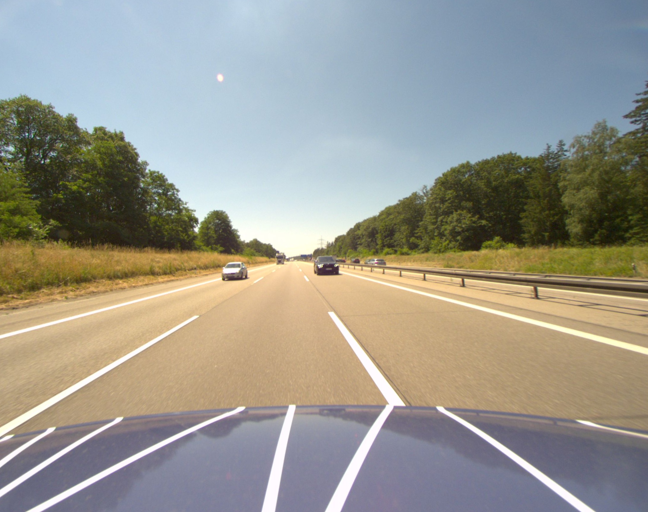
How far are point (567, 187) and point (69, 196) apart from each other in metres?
76.5

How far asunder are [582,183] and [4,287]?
211 feet

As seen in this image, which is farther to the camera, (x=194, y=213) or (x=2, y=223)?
(x=194, y=213)

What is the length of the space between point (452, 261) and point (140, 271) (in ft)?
155

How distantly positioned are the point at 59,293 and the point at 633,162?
6732cm

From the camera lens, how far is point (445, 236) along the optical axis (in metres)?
78.4

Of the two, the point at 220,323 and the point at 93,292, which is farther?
the point at 93,292

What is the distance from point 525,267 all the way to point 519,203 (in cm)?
4289

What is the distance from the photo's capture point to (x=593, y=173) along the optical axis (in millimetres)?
46560

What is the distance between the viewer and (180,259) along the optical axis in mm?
33097

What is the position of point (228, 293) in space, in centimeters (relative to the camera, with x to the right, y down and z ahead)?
(-503, 193, 1432)

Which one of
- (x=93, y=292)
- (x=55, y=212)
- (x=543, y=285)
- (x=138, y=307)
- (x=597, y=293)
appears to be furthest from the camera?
(x=55, y=212)

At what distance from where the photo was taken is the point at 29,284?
39.0ft

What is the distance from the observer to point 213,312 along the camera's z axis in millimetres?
8885

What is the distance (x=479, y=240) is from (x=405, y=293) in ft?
225

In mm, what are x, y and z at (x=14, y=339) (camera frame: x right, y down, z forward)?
(-7702, 2066, 6266)

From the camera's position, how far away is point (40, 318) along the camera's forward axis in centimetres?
842

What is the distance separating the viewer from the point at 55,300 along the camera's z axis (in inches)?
452

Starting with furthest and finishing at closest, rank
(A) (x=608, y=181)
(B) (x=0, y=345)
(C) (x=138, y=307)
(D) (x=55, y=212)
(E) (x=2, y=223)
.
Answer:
(A) (x=608, y=181)
(D) (x=55, y=212)
(E) (x=2, y=223)
(C) (x=138, y=307)
(B) (x=0, y=345)

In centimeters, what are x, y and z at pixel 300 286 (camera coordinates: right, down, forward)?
(-147, 178, 1669)

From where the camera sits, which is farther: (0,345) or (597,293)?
(597,293)

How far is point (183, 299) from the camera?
12320 millimetres

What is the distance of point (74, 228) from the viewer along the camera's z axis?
34.3 metres
